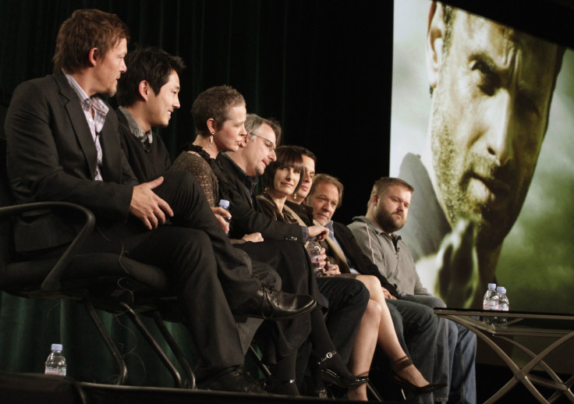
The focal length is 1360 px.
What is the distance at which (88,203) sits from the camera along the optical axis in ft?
12.1

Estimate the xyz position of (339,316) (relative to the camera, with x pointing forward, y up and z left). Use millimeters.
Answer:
(5633, -474, -218)

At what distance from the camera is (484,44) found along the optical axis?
10445 millimetres

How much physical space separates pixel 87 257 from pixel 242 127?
2.10 metres

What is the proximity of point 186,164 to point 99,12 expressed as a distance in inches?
34.8

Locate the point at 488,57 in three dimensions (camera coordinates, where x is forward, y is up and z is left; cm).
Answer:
(1044, 111, -155)

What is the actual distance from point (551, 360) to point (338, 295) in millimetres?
5117

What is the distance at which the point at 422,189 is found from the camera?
991 centimetres

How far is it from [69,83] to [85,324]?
3.71m

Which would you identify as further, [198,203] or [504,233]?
[504,233]

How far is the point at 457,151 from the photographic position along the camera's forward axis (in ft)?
33.3

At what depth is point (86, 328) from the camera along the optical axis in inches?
300

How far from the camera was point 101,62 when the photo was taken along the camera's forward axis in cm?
418

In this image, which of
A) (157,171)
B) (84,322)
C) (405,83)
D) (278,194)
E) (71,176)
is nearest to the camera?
(71,176)

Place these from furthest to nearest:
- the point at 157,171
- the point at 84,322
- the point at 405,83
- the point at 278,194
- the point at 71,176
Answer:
the point at 405,83 > the point at 84,322 > the point at 278,194 > the point at 157,171 > the point at 71,176

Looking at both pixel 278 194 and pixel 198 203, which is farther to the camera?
pixel 278 194

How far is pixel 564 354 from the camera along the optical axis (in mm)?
10344

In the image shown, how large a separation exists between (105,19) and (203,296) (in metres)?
1.04

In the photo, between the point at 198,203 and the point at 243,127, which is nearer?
the point at 198,203

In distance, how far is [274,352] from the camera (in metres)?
4.54

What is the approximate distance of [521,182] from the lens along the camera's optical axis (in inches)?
415

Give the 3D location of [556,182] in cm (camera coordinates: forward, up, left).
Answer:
(1089, 15, -216)

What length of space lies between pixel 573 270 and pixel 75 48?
732 centimetres
